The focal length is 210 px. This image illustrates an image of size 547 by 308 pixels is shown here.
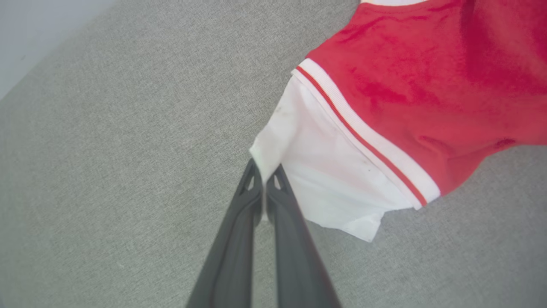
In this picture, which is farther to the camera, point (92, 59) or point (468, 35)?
point (92, 59)

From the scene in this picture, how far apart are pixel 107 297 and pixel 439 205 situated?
29.0 cm

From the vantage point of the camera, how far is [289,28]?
7.43 inches

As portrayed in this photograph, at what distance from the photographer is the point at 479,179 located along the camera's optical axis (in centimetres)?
15.7

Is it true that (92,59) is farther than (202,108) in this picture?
Yes

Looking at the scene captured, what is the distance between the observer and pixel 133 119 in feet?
0.643

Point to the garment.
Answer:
(341, 170)

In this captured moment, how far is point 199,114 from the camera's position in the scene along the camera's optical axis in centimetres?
18.7

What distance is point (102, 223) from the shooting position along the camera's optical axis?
0.604ft

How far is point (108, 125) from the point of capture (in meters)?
0.199

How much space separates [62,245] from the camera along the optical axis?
7.40 inches

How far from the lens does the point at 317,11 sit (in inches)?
7.41

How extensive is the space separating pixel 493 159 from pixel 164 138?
276 millimetres

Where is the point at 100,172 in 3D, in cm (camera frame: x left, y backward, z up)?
(16.3, -19.2, -2.4)

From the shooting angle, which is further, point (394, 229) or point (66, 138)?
point (66, 138)

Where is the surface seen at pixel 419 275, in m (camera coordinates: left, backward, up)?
(-0.113, -0.155, -0.099)

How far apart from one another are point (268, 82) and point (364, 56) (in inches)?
3.26

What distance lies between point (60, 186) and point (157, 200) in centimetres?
11.2
